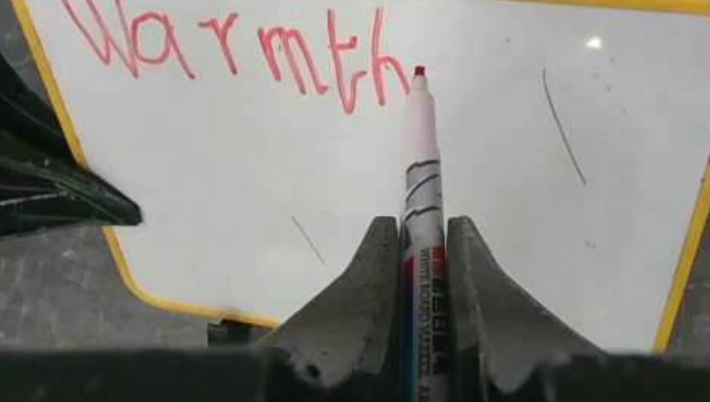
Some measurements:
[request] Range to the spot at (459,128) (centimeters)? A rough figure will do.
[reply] 27
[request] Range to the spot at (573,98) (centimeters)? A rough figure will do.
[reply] 24
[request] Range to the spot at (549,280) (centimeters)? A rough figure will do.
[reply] 30
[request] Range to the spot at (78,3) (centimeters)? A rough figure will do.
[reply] 28
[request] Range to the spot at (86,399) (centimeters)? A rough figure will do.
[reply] 3
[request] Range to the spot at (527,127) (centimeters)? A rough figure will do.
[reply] 26
